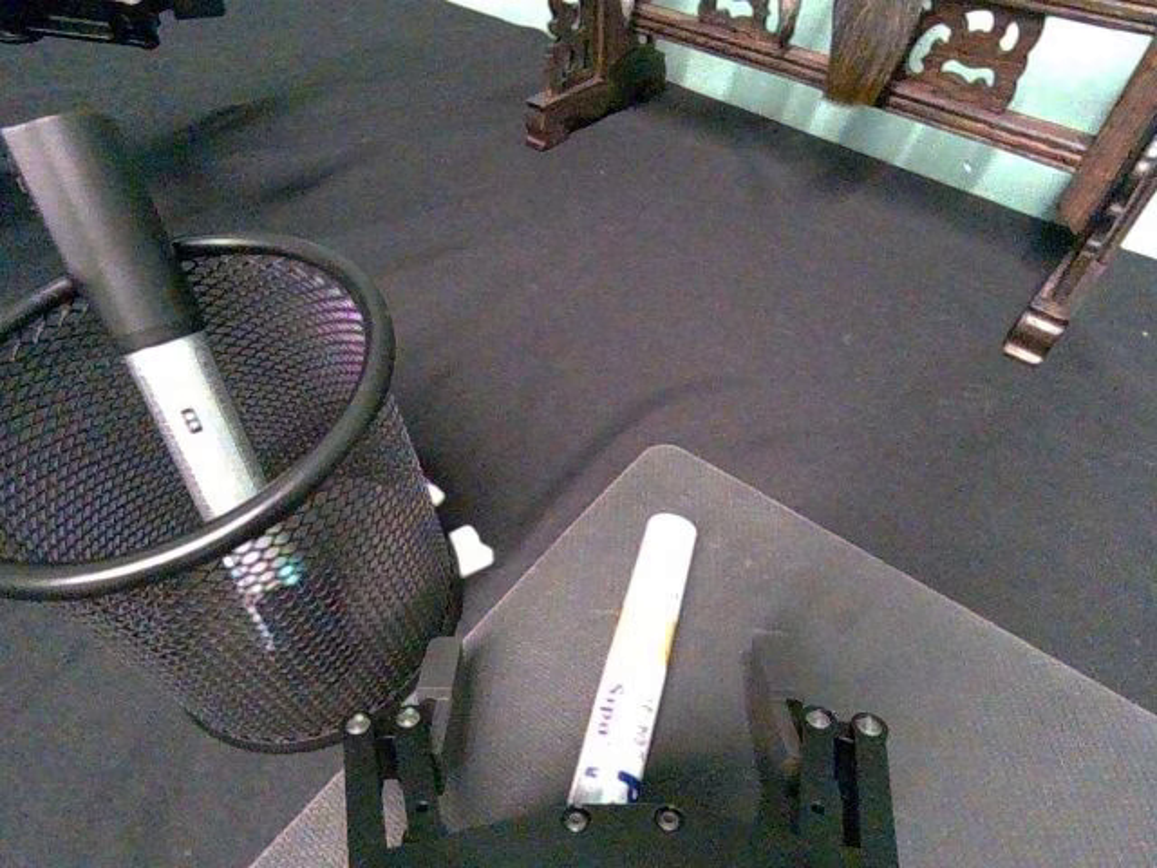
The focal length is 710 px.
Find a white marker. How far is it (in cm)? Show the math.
Position in the image: (617, 745)
Opposite edges: (607, 655), (665, 670)
Apparent span = √((665 − 607)² + (670 − 655)²) = 60 px
Physical span ≈ 1.5 cm
Distance = focal length × physical span / apparent span = 710 × 1.5 / 60 = 17.8 cm
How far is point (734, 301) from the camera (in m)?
0.29
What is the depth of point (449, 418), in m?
0.25
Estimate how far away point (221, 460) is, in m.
0.15
